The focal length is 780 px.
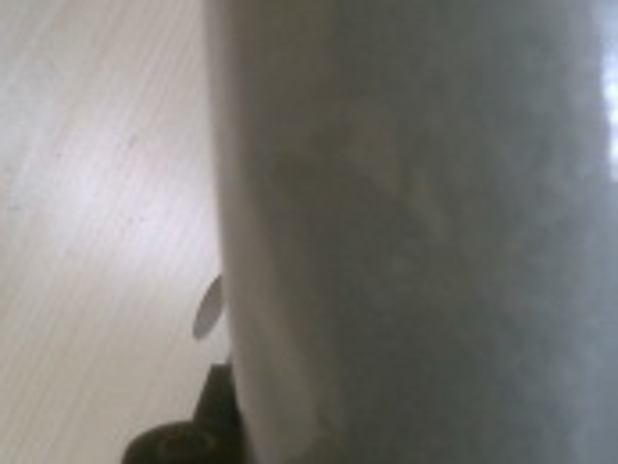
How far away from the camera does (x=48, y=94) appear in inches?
10.65

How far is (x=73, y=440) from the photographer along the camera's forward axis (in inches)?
15.56

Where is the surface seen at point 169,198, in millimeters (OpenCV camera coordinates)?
(-69, -16, 392)

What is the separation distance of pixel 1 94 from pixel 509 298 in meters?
0.228

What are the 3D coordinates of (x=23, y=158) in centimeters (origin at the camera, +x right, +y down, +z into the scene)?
(-9.7, -2.5, 27.1)

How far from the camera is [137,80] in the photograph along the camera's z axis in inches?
12.65

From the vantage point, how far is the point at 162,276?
16.60 inches

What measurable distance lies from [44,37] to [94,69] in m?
0.033

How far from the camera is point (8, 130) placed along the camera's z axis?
0.259 metres

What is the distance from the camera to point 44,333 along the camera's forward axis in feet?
1.075

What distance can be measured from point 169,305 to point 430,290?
1.313ft

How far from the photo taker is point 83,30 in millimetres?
276

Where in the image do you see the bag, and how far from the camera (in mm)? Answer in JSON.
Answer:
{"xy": [526, 287], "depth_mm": 55}

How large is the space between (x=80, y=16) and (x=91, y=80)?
0.088ft

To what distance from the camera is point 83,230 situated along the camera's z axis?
0.327 metres
